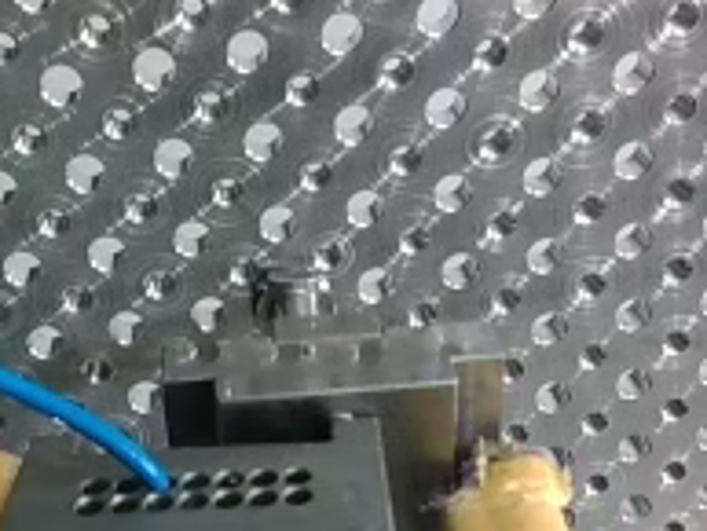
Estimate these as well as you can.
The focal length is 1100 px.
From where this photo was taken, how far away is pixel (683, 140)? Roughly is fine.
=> 25 centimeters.
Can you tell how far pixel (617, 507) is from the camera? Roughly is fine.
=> 30 centimeters.
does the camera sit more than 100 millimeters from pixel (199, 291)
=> Yep.
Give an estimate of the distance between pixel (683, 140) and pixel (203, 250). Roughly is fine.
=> 11 centimeters.
